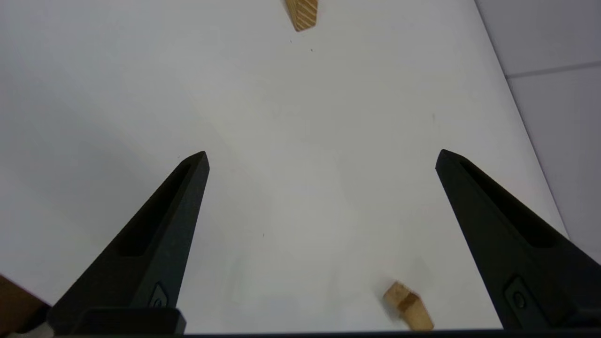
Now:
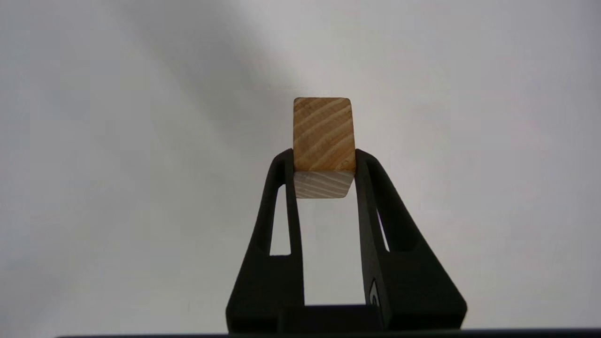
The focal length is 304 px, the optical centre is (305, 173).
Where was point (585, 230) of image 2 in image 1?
[503, 169]
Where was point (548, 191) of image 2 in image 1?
[479, 143]
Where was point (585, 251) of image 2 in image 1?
[506, 185]
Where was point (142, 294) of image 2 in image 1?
[226, 252]
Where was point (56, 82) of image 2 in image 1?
[178, 72]
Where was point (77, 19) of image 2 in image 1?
[198, 29]
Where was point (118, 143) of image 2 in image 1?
[217, 118]
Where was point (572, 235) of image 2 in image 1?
[497, 174]
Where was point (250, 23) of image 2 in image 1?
[305, 34]
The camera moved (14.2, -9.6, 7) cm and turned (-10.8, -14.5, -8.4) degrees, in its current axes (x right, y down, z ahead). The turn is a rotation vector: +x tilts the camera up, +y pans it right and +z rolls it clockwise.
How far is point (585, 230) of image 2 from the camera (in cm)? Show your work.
Same point in image 1: (503, 169)
Lens distortion: small
With the camera's turn undone = (503, 169) rotated by (10.8, 14.5, 8.4) degrees = (644, 146)
Disparity in y = 146 - 230 = -84 px
Pixels from centre = 146 - 173 = -27 px
Depth = (focal length * move down - pixels from centre * move ahead) / disparity = (304 * (-9.6) - (-27) * 7) / (-84) = (-2918.4 - (-189)) / (-84) = -2729.4 / (-84) = 32.5 cm
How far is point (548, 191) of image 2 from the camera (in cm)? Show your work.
Same point in image 1: (479, 143)
Lens distortion: small
With the camera's turn undone = (479, 143) rotated by (10.8, 14.5, 8.4) degrees = (619, 109)
Disparity in y = 109 - 191 = -82 px
Pixels from centre = 109 - 173 = -64 px
Depth = (focal length * move down - pixels from centre * move ahead) / disparity = (304 * (-9.6) - (-64) * 7) / (-82) = (-2918.4 - (-448)) / (-82) = -2470.4 / (-82) = 30.1 cm
